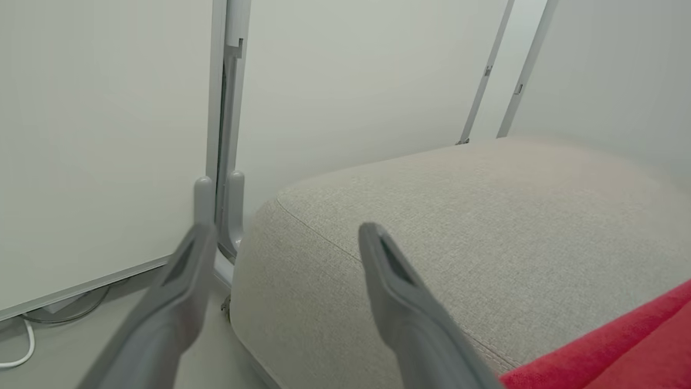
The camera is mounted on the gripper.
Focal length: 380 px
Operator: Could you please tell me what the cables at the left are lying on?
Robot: The cables are lying on the grey floor.
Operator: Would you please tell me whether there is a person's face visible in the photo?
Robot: No, there is no person's face visible in the photo.
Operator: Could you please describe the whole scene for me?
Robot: A large, rounded seat covered in light grey-beige fabric stands in front of pale panels with grey metal frames, and something red shows at the lower right. Two grey gripper fingers reach in from the bottom of the view. Cables lie on the grey floor at the lower left.
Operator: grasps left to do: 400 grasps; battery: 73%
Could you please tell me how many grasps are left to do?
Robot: There are 400 grasps left to do.
Operator: Tell me how far into the scene the sofa near (x=462, y=234) sits, measured from the camera. [centimeters]
Robot: 42.6
